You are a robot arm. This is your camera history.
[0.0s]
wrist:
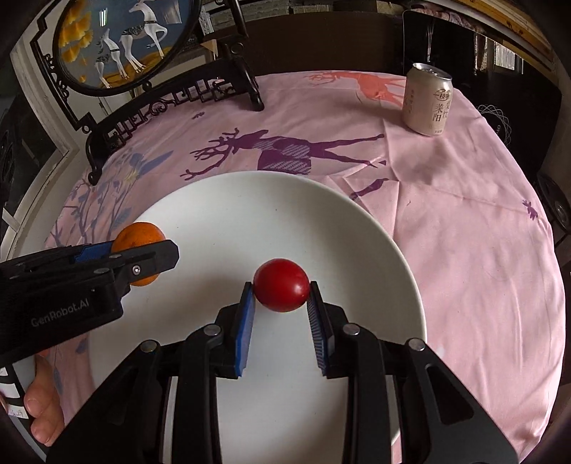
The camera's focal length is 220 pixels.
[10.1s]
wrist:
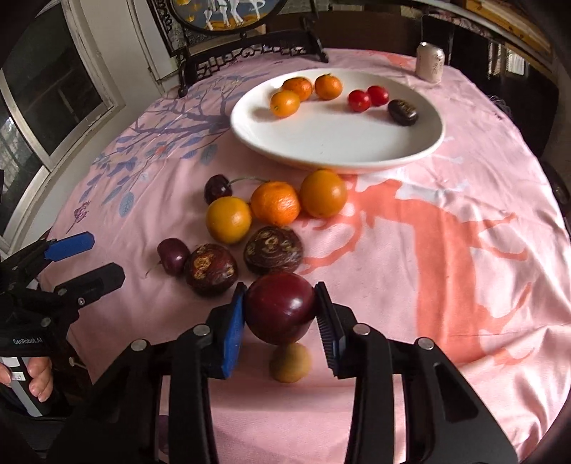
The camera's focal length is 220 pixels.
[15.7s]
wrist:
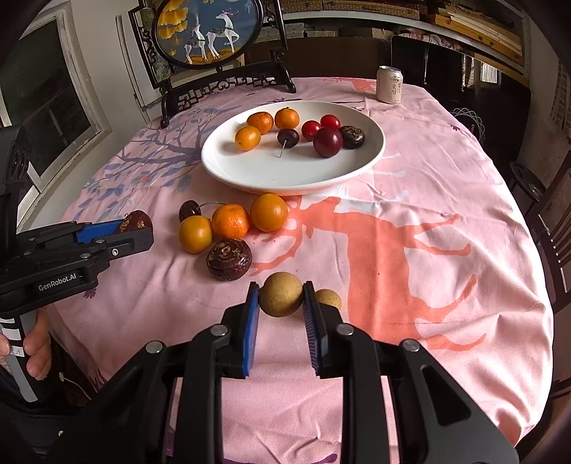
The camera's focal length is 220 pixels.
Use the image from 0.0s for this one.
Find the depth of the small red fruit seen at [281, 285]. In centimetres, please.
10.9 centimetres.
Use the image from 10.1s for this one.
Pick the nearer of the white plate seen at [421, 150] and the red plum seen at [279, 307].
The red plum is nearer.
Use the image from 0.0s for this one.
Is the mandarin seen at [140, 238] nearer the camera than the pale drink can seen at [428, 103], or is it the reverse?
The mandarin is closest.
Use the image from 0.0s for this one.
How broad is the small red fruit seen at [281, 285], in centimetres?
That'd be about 3.0 centimetres.
